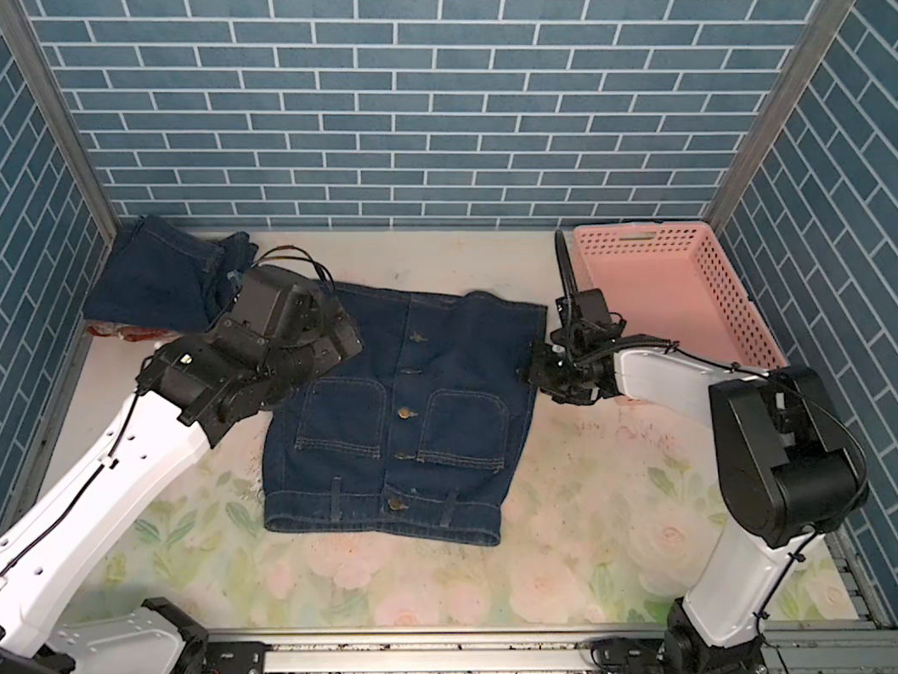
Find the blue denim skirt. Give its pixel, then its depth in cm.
(157, 275), 106.0 cm
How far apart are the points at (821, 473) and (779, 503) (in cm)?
4.6
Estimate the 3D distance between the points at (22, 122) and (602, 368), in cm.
93.9
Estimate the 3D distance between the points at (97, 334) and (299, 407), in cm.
38.8
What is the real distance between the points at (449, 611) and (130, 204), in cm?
93.3
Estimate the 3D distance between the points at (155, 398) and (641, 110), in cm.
93.2
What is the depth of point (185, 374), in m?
0.502
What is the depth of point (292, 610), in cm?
80.4
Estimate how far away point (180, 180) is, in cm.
119.4
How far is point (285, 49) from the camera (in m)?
0.986
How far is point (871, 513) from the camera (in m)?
0.867
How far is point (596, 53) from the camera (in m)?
0.991
